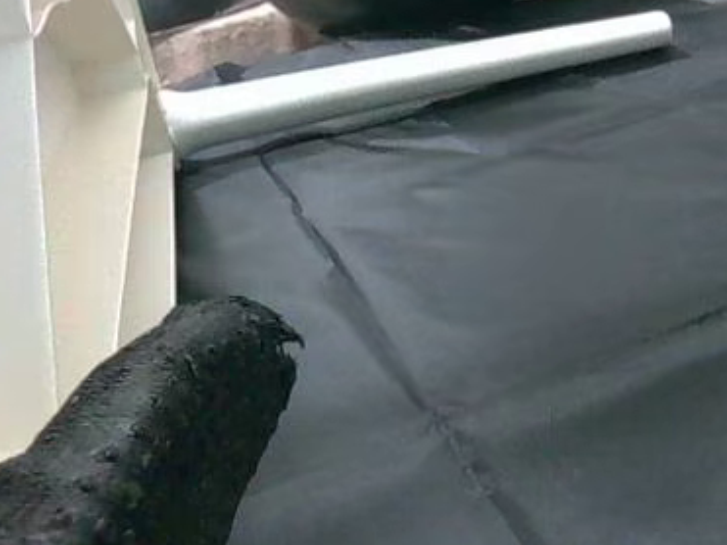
Operator: Need the camera-distance difference: the surface at (567, 97) minus the surface at (655, 530). Measure in cm.
Robot: ~34.7 cm.
Operator: between the surface at (622, 453) and the surface at (202, 269) which is further from camera
Robot: The surface at (202, 269).
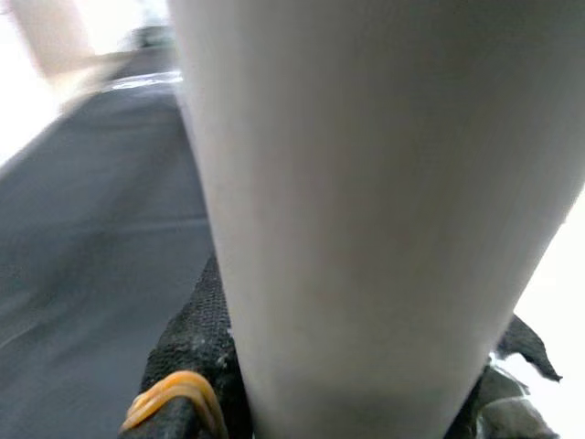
Operator: Need the camera-distance difference: the surface at (191, 305) minus the surface at (331, 77). Measure in cm.
Robot: ~2.5 cm.
Operator: between the surface at (351, 20) and the surface at (228, 389) which is further from camera
Robot: The surface at (228, 389).
